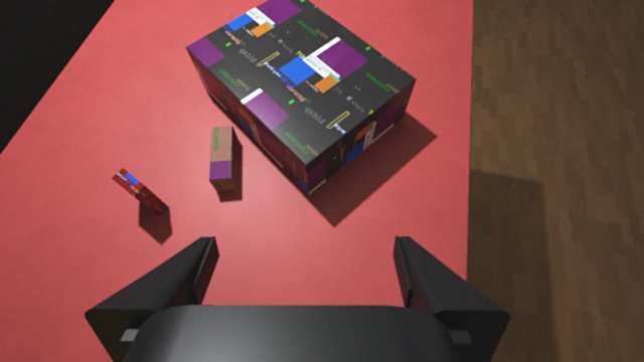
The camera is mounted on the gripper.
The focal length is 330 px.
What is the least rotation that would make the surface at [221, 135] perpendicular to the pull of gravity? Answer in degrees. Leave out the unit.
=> 0
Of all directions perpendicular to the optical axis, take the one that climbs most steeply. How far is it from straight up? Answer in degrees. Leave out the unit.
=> 64
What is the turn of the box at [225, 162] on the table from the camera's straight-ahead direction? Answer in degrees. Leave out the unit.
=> 5
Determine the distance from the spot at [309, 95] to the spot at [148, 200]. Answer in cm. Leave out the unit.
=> 21.2
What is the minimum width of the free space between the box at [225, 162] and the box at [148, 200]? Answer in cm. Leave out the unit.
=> 5.8
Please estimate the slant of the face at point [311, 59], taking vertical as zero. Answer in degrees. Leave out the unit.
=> 90
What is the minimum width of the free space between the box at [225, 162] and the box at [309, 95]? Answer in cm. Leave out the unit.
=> 1.5
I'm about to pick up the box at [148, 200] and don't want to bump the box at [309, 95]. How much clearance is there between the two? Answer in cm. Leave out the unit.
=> 13.4
